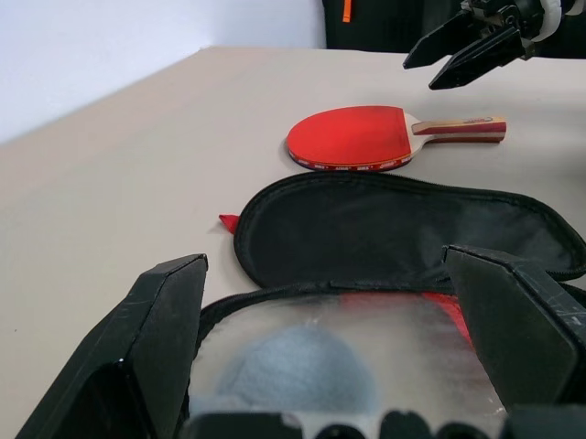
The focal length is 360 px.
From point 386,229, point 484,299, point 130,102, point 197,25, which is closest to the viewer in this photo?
point 484,299

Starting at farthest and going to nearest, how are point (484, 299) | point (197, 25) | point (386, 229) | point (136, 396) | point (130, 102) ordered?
point (197, 25), point (130, 102), point (386, 229), point (484, 299), point (136, 396)

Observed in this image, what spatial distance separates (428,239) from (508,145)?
0.637 ft

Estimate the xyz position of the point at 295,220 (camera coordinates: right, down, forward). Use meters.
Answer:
(0.002, -0.002, 0.308)

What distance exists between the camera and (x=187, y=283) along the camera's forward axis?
0.288 ft

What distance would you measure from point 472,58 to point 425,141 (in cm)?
10.2

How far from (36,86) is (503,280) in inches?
28.17

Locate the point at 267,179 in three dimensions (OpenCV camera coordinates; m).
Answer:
(-0.026, -0.045, 0.375)

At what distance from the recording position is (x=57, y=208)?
364mm

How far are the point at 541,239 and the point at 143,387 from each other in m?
0.298

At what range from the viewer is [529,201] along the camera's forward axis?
0.298 m

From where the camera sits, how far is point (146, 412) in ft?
0.207

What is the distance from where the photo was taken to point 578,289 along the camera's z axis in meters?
0.240

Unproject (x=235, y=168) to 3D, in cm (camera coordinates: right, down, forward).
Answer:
(-6.2, -5.9, 39.4)

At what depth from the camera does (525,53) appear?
1.005 feet

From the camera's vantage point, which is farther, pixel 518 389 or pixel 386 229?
pixel 386 229

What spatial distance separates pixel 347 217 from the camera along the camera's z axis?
307 mm

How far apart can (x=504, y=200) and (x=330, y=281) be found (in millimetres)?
173

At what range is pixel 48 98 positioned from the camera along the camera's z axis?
0.594m

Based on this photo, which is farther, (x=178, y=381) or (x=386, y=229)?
(x=386, y=229)

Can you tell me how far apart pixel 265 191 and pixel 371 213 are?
0.318ft

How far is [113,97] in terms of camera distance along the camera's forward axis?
59.6 centimetres

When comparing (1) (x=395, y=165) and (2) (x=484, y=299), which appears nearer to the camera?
(2) (x=484, y=299)
